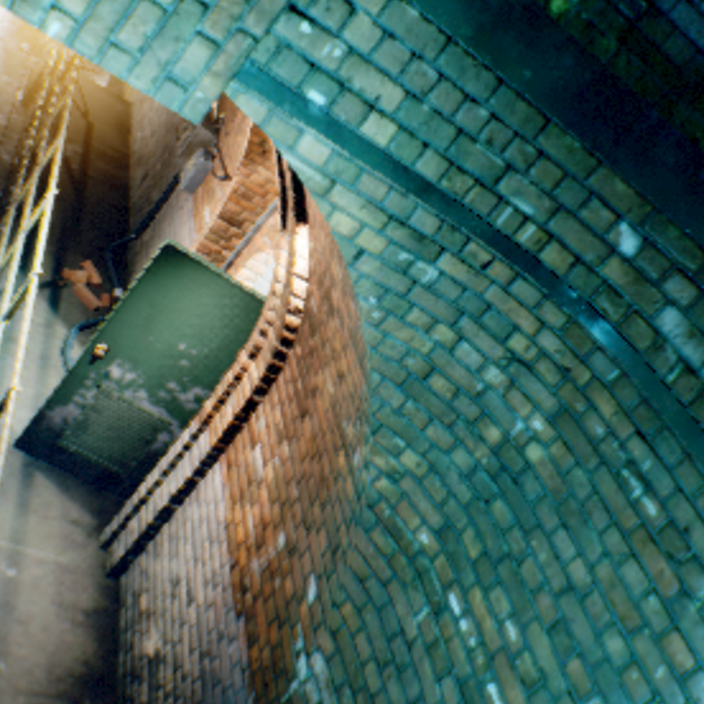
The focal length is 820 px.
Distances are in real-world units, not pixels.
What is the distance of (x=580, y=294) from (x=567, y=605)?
3.88 feet

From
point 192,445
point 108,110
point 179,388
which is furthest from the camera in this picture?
point 108,110

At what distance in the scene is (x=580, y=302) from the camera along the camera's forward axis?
329cm

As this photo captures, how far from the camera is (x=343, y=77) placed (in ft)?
8.82

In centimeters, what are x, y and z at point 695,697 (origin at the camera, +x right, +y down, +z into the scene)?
(106, 105, 263)

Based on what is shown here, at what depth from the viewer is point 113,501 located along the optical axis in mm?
6700

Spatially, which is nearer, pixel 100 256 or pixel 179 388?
pixel 179 388

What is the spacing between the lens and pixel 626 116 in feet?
9.69

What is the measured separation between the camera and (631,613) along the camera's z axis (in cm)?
290

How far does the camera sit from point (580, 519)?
3.20m

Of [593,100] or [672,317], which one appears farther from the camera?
[672,317]

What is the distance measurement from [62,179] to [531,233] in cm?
795

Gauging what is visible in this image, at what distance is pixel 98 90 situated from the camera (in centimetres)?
1249

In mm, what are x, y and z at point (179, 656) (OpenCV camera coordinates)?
(-997, 1745, 5124)

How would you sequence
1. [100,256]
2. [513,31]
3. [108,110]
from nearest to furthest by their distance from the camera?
[513,31] < [100,256] < [108,110]

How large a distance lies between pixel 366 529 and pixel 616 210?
1.83 meters

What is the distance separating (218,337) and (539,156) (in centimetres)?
347

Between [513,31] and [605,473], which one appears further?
[605,473]

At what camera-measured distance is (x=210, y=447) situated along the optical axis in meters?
5.61

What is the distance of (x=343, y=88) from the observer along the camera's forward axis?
2713 mm

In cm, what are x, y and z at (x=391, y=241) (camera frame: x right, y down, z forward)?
(16, -45, 316)

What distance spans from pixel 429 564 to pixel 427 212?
1569mm

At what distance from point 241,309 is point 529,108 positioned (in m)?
3.37
